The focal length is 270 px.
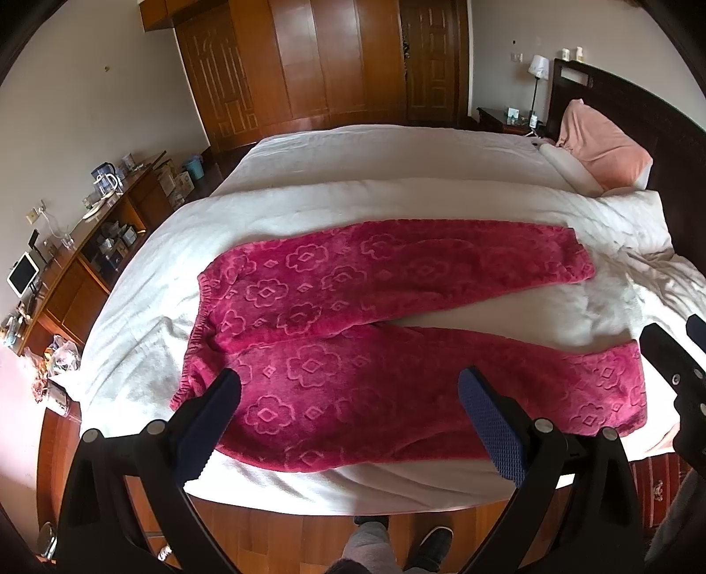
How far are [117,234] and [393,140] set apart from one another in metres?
1.94

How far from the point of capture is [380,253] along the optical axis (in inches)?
20.96

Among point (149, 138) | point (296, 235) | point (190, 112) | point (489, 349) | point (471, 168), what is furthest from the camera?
point (190, 112)

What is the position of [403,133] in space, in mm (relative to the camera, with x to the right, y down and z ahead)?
(299, -875, 1334)

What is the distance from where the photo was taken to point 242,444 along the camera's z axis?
14.06 inches

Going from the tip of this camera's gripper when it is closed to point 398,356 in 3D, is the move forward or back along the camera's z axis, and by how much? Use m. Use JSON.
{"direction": "forward", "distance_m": 0.284}

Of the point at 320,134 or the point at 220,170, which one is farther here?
the point at 220,170

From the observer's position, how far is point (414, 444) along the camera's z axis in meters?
0.33

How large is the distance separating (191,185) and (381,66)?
2.28 m

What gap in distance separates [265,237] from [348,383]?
396 millimetres

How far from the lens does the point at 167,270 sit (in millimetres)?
612

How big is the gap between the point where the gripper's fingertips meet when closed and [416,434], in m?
0.28

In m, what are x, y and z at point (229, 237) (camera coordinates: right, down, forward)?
(-0.302, -0.134, 0.636)

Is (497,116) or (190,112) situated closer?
(497,116)

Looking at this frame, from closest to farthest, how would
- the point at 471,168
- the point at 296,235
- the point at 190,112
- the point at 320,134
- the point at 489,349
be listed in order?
the point at 489,349, the point at 296,235, the point at 471,168, the point at 320,134, the point at 190,112

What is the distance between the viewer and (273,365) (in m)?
0.43

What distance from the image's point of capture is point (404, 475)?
322 millimetres

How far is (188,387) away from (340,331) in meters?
0.30

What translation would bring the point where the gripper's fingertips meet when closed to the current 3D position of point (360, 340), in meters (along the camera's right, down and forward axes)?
(0.018, 0.045, 0.306)

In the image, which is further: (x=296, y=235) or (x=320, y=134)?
(x=320, y=134)

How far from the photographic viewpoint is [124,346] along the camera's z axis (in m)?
0.50

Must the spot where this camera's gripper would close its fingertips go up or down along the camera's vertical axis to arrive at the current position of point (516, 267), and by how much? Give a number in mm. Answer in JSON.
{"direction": "up", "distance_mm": 80}

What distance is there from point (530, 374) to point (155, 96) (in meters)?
3.67

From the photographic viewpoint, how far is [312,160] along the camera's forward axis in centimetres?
116.1

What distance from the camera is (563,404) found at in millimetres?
321

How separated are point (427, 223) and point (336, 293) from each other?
261mm

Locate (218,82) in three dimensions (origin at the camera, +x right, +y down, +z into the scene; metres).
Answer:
(-1.629, -2.584, 2.387)
